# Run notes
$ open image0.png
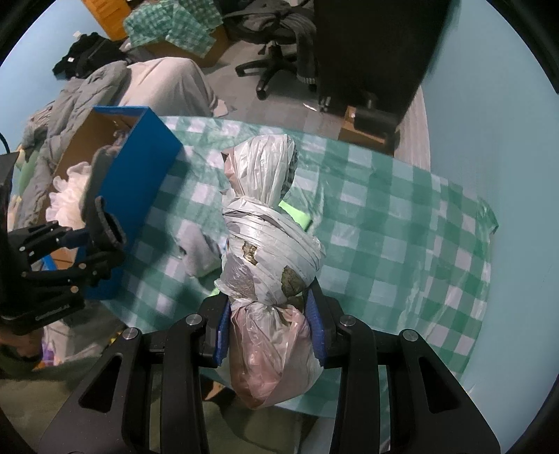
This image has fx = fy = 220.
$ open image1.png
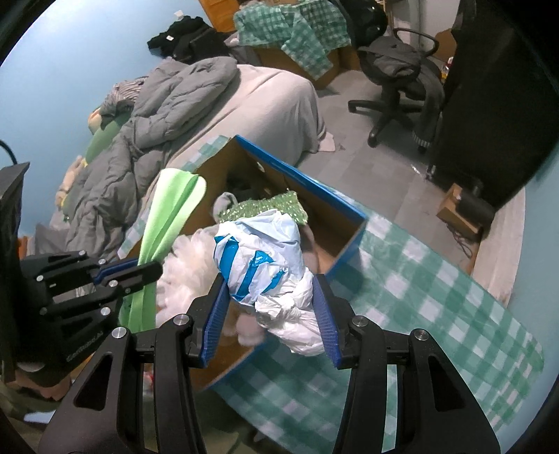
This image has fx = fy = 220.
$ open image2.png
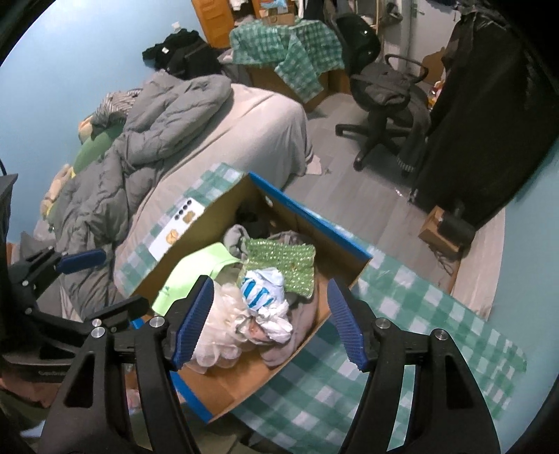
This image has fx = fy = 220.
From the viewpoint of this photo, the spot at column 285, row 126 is 38 inches away.
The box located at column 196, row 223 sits 12 inches from the camera.
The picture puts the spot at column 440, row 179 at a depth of 30 inches.
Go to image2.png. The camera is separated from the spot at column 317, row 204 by 46 inches.
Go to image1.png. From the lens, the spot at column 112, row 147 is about 29 inches away.
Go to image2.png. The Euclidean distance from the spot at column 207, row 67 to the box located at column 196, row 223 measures 68 inches.
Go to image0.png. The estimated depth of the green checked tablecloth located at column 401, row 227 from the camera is 10 inches.
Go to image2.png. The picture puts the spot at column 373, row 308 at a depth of 12 inches.
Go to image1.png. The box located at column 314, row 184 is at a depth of 9 inches.
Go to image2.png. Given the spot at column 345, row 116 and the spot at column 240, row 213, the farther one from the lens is the spot at column 345, row 116.
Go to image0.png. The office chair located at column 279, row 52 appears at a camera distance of 40 inches.
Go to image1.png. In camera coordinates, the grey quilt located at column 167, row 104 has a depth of 31 inches.
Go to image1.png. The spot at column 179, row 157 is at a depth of 34 inches.
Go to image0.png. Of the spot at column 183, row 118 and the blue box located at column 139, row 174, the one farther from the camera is the spot at column 183, row 118.
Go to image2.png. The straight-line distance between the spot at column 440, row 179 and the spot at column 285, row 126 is 32 inches.
